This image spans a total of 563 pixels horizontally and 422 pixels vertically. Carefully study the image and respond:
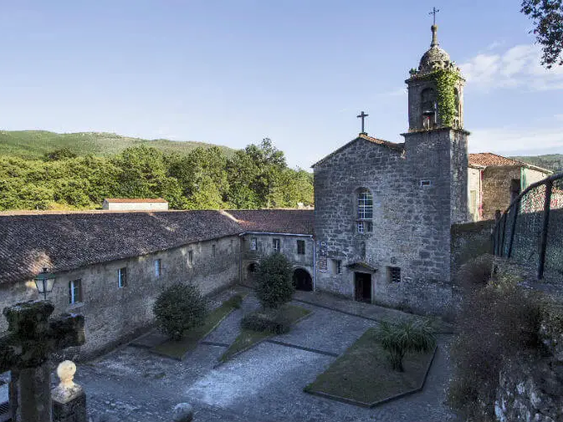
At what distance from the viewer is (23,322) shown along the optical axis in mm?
4486

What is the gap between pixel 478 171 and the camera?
910 inches

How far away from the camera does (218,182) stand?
2199 inches

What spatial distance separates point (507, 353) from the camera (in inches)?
182

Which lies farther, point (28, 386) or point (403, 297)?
point (403, 297)

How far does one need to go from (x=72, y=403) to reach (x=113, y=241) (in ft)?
37.3

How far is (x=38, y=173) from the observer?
134 ft

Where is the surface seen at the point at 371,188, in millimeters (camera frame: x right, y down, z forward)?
(5100, -1292, 22751)

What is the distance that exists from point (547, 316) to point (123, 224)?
774 inches

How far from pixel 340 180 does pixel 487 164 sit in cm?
855

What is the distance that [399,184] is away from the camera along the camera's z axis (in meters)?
21.8

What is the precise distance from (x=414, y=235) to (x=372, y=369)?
29.5 ft

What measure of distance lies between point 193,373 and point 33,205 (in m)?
32.7

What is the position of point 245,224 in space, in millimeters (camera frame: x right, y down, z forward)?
(-2779, 1017, 29133)

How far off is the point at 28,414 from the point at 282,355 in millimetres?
12553

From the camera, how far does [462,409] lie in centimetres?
622

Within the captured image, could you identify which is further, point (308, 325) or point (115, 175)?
point (115, 175)

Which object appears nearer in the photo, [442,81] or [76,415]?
[76,415]

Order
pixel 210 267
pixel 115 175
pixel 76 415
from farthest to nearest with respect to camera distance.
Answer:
pixel 115 175
pixel 210 267
pixel 76 415

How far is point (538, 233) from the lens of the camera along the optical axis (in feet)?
21.0

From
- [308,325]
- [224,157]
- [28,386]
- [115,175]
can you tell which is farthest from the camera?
[224,157]

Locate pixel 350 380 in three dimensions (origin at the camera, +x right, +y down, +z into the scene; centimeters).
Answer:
(238, 593, 1380)

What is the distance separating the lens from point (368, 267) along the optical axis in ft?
75.2
